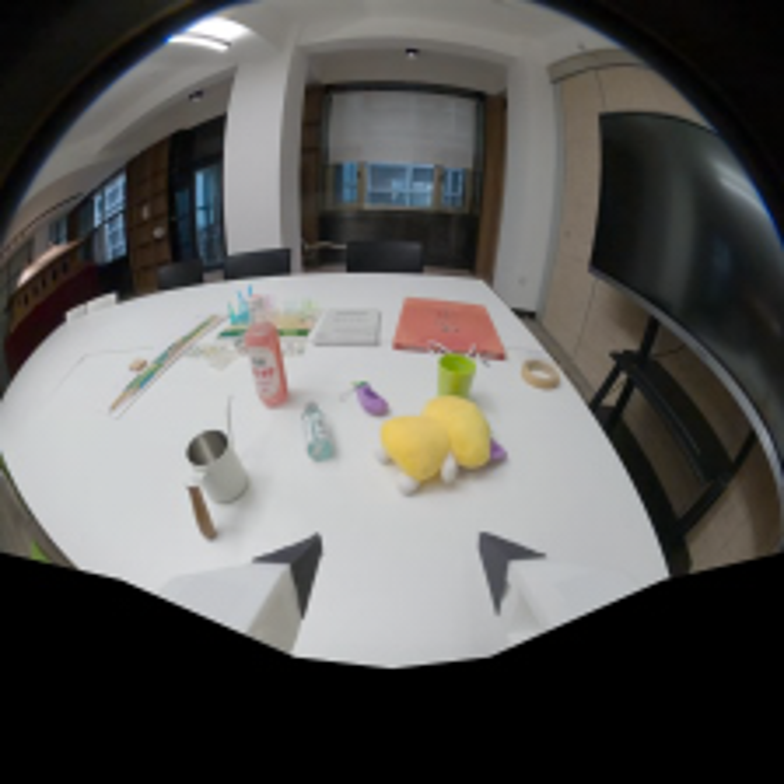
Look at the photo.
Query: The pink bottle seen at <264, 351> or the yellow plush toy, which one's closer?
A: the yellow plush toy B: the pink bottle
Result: A: the yellow plush toy
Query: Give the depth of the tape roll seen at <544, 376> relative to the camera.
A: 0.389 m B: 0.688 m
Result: B: 0.688 m
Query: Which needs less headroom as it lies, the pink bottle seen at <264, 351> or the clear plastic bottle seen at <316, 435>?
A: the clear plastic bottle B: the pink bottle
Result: A: the clear plastic bottle
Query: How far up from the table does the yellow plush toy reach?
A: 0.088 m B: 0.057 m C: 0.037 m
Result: A: 0.088 m
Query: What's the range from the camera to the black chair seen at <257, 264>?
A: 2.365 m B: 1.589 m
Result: B: 1.589 m
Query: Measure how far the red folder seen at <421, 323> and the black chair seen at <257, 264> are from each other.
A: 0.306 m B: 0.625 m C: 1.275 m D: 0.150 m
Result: C: 1.275 m
